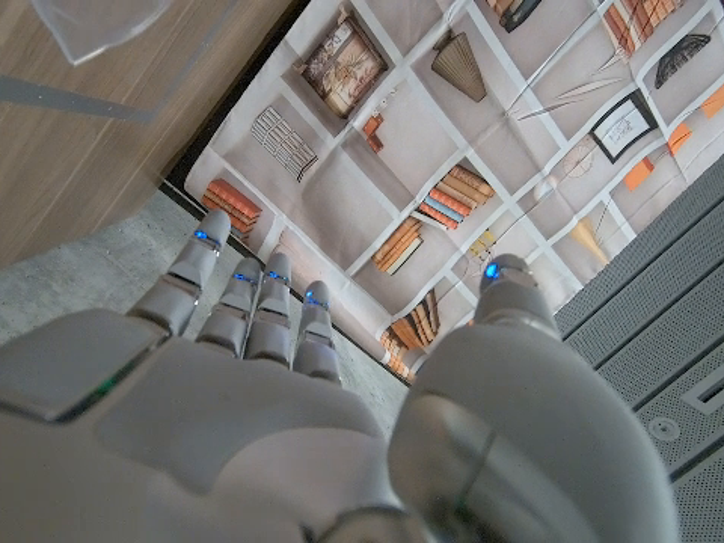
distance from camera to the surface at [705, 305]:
51.6 in.
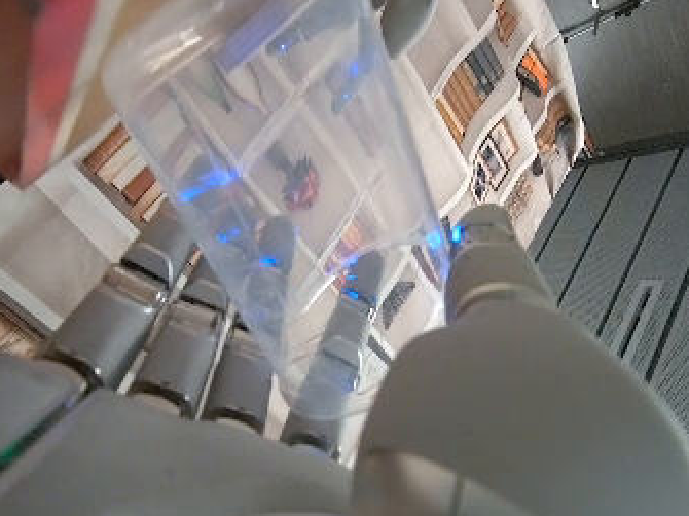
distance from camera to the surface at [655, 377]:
57.8 in.
